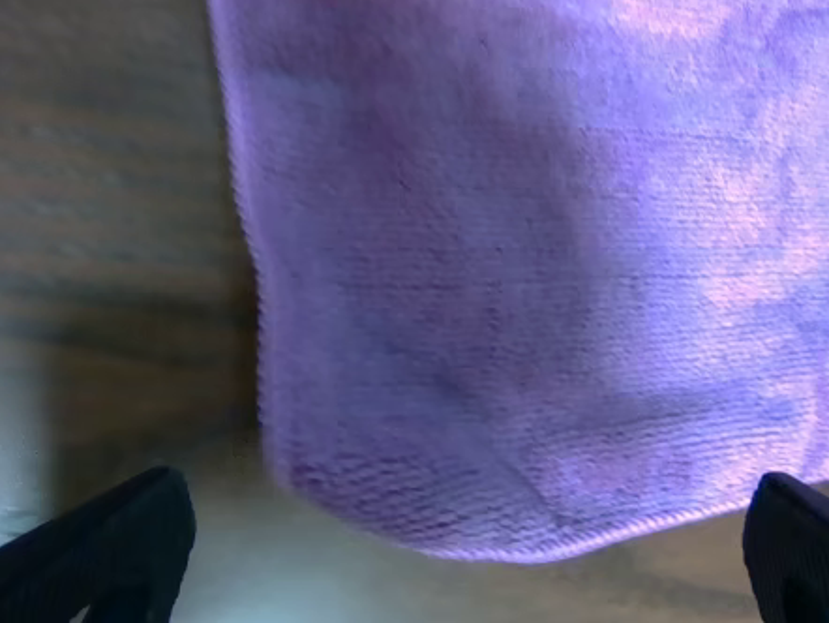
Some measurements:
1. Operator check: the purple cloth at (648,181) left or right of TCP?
right
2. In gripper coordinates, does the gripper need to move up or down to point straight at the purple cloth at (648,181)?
up
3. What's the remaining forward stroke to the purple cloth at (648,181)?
8.5cm
